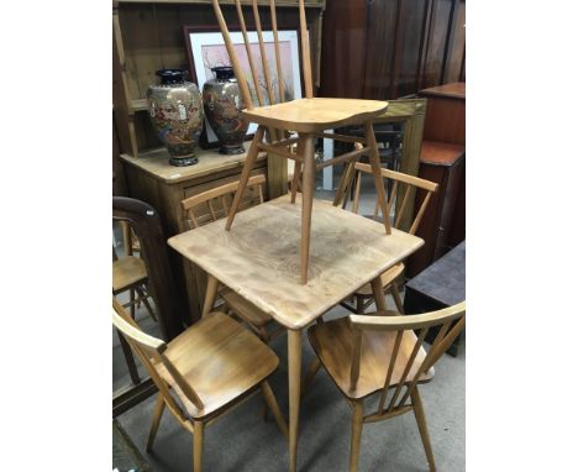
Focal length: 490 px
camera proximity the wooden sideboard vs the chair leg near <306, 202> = chair leg
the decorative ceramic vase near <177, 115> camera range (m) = 1.90
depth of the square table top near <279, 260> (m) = 1.56
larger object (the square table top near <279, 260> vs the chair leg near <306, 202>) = square table top
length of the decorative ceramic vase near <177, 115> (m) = 0.38
